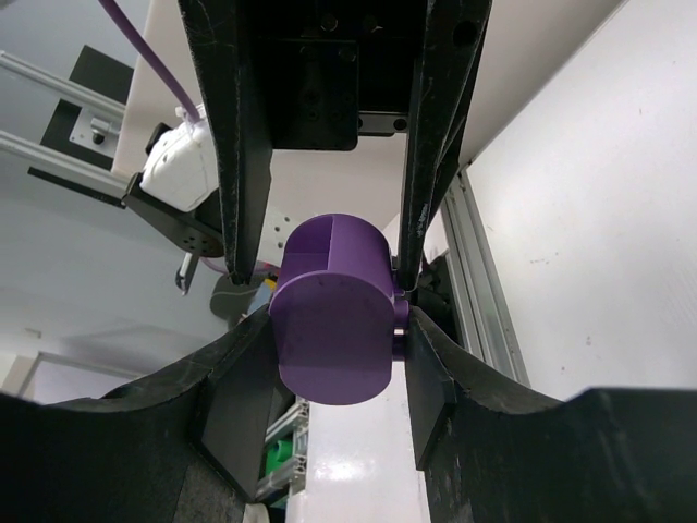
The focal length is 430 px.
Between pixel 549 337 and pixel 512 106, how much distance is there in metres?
0.42

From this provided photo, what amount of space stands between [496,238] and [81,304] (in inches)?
119.23

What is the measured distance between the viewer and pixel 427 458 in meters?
0.09

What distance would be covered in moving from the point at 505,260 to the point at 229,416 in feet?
1.82

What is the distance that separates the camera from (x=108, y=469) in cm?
5.2

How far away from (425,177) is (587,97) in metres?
0.54

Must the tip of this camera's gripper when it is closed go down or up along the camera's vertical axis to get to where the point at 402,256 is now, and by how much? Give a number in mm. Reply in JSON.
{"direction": "up", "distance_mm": 20}

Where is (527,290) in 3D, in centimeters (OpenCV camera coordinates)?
(21.4, 4.0, 53.7)

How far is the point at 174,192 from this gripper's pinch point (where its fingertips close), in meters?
0.30

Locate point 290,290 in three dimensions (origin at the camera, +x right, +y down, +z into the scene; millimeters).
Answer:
(-20, 9, 124)

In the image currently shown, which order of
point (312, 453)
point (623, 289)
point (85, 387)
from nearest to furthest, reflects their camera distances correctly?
point (623, 289), point (312, 453), point (85, 387)

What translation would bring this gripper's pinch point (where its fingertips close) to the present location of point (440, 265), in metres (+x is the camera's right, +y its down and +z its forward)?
(0.143, -0.007, 0.563)

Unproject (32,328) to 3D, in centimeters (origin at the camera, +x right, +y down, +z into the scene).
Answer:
(-213.7, 46.0, 276.8)

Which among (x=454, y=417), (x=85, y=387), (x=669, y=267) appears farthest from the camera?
(x=85, y=387)

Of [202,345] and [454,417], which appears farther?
[202,345]

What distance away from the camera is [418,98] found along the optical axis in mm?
138

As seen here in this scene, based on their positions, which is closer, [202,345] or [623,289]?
[623,289]

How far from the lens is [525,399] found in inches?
2.73

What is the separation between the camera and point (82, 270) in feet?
9.24

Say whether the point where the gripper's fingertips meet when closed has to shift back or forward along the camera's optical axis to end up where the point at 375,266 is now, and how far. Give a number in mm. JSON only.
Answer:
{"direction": "back", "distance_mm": 18}

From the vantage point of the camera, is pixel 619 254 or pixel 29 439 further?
pixel 619 254

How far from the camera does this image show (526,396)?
0.07m

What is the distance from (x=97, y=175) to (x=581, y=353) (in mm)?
839

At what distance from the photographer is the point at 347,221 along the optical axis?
14.3cm

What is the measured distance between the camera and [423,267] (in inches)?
28.58

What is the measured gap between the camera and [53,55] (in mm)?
1685

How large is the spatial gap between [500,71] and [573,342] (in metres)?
0.45
